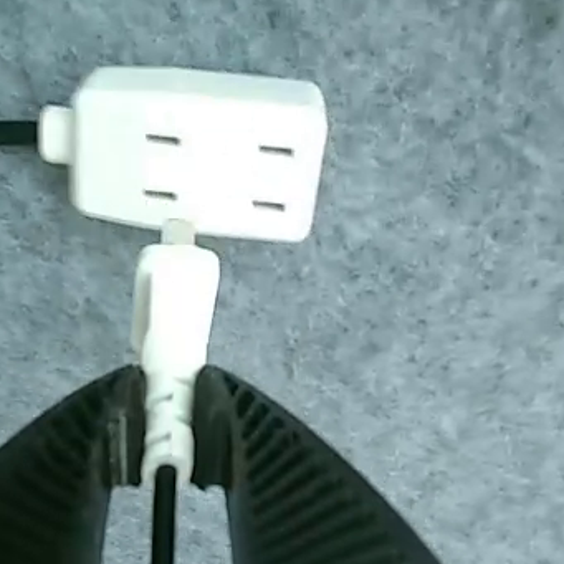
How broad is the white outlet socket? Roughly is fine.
0.03 m
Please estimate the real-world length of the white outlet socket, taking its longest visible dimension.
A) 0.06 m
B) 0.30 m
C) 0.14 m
A
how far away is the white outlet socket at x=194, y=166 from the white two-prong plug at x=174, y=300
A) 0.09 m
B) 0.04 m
B
